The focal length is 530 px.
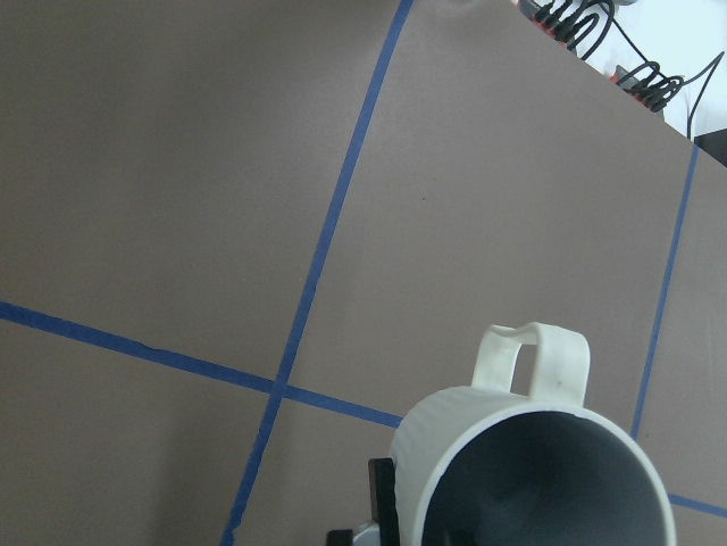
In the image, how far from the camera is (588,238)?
1.773ft

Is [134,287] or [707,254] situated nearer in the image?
[134,287]

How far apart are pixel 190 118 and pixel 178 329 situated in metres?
0.148

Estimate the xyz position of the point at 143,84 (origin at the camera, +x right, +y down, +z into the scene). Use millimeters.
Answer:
(-150, -130, 360)

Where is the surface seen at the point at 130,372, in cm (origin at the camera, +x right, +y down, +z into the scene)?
(-15.5, 6.4, 35.0)

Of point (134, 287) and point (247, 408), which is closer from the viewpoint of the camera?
point (134, 287)

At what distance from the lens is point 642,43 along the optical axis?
744mm

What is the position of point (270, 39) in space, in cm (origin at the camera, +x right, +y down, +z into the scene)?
(-7.0, -17.9, 39.9)

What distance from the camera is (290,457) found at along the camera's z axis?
0.396 m

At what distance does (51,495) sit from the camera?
32.8 cm

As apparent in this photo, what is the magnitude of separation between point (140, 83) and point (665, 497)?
0.376 m

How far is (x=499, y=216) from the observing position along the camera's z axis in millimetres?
490

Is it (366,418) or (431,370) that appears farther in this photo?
(431,370)

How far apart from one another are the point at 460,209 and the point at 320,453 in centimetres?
23.8

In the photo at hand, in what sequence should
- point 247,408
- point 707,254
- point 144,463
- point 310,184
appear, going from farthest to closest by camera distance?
point 707,254 → point 310,184 → point 247,408 → point 144,463

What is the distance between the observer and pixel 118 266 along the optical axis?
13.75 inches

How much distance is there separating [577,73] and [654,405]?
0.365 m

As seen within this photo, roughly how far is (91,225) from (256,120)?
137 millimetres

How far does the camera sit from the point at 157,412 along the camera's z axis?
357 mm

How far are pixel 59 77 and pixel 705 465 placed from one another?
0.742 meters

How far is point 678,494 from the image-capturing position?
59.1cm

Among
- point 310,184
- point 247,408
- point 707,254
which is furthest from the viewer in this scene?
point 707,254

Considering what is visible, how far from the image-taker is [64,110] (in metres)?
0.339
